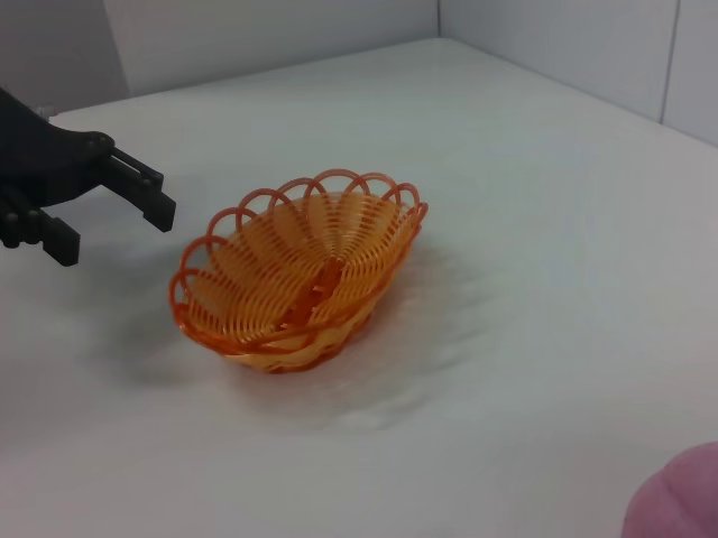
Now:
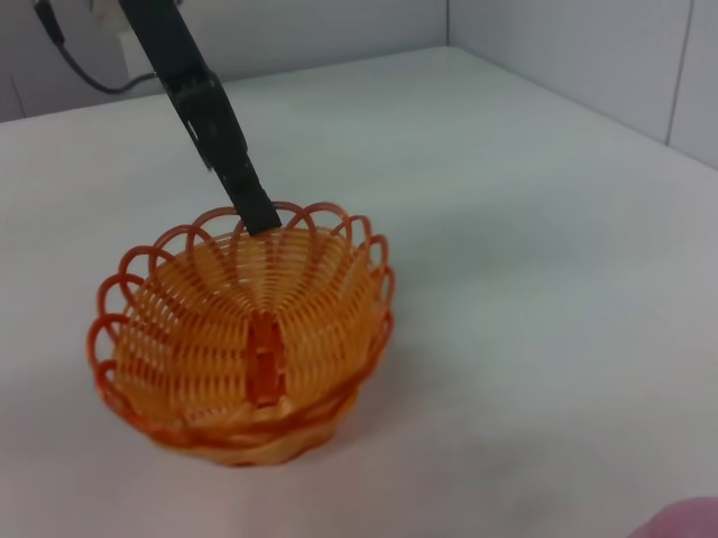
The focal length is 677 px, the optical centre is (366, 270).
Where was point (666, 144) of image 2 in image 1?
[660, 122]
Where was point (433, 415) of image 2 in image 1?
[448, 383]
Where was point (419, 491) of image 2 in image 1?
[438, 453]
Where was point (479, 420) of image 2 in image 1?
[493, 387]
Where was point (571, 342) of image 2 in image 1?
[578, 311]
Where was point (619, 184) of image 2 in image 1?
[617, 162]
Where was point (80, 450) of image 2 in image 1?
[106, 428]
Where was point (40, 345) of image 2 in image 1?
[60, 334]
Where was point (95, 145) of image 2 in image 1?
hidden
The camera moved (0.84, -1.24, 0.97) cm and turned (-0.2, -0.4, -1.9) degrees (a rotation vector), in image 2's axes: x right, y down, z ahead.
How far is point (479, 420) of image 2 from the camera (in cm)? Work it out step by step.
In image 1: (493, 387)
Lens distortion: small
Without the rotation = (493, 387) rotated by (0.2, 0.4, 1.9) degrees = (494, 389)
Shift in y = 389 - 420 = -31 px
Pixels from centre = 389 - 270 = 119 px
Depth = (focal length · move down - pixels from centre · move ahead) / shift = (677 · (-1.24) - 119 · 0.97) / (-31) = (-839.48 - 115.43) / (-31) = -954.91 / (-31) = 30.8 cm
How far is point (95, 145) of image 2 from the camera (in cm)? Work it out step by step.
In image 1: hidden, so can't triangulate
Depth by eye ≈ 64.3 cm
